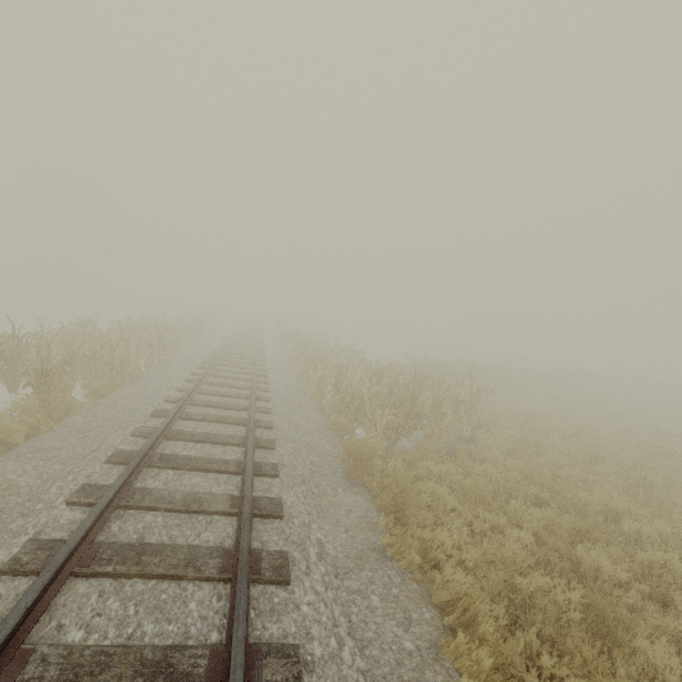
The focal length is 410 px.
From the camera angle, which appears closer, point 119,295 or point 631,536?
point 631,536

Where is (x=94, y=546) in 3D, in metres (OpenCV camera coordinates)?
(-2.38, 1.99, 3.79)

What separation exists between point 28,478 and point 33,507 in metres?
1.04

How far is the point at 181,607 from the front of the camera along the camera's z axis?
3.32 meters

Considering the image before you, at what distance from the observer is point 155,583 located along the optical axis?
11.6 feet

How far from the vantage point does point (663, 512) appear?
7.84m

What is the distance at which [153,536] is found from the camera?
421 centimetres

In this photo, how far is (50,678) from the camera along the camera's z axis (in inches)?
97.2

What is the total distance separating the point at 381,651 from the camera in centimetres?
341

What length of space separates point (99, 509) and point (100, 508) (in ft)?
0.09

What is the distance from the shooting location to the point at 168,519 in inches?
180

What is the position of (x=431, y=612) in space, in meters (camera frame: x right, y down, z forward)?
(0.94, 2.84, 4.17)

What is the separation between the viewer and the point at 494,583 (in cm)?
472

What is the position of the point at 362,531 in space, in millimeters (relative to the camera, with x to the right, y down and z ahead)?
(274, 2553, 5359)

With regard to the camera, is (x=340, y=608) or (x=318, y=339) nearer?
(x=340, y=608)

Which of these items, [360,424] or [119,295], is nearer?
[360,424]

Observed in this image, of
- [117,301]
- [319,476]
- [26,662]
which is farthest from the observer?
[117,301]

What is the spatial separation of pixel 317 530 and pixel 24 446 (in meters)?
4.86

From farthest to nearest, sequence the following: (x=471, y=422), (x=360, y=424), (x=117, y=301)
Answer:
1. (x=117, y=301)
2. (x=471, y=422)
3. (x=360, y=424)

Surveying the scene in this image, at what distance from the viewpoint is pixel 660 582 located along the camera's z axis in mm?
5872
